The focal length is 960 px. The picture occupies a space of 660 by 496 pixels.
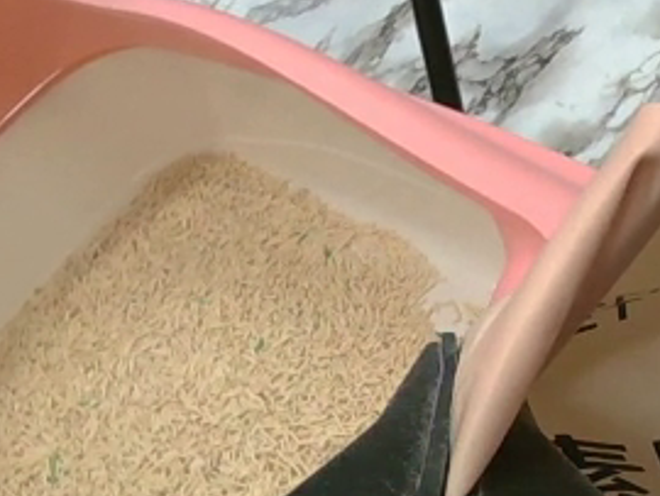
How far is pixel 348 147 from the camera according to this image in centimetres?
48.3

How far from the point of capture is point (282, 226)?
486 millimetres

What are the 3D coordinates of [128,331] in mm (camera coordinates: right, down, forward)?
(-94, 40, 484)

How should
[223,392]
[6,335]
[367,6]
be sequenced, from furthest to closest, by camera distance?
[367,6], [6,335], [223,392]

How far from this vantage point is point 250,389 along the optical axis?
432 mm

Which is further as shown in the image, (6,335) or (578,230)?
(6,335)

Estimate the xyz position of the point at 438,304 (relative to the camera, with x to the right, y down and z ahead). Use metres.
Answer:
(0.049, 0.025, 0.426)

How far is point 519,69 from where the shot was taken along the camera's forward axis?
1.577 feet

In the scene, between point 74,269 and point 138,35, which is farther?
point 74,269

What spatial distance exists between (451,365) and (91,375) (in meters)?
0.365

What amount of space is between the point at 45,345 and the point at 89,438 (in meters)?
0.065

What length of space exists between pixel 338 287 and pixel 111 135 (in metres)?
0.145

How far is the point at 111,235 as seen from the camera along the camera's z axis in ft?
1.722

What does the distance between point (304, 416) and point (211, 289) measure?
0.096 metres

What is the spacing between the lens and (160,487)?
42.6 centimetres

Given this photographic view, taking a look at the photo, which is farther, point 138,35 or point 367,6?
point 367,6

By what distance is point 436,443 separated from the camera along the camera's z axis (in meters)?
0.103

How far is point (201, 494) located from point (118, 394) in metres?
0.075

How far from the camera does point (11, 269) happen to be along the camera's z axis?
0.510 metres

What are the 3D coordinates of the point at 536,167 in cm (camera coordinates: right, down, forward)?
(7.0, -2.7, 31.8)

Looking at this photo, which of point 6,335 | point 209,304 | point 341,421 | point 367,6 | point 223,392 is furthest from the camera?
point 367,6

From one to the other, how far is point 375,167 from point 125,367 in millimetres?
150

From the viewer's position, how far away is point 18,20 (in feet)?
1.407
